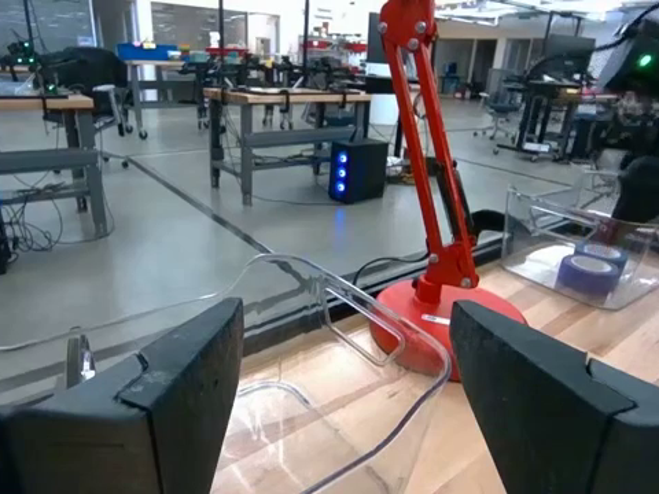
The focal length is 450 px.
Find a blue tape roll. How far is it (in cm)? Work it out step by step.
Position in the image: (589, 275)
Endpoints: (583, 292), (594, 257)
Apparent size = sqrt((594 - 583)^2 + (292 - 257)^2) = 37 px
Physical size: about 4.3 cm
Distance from the camera = focal length * physical size / apparent size = 450 * 4.3 / 37 = 52.3 cm
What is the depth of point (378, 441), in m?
0.307
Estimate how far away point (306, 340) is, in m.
0.413
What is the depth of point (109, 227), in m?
3.035
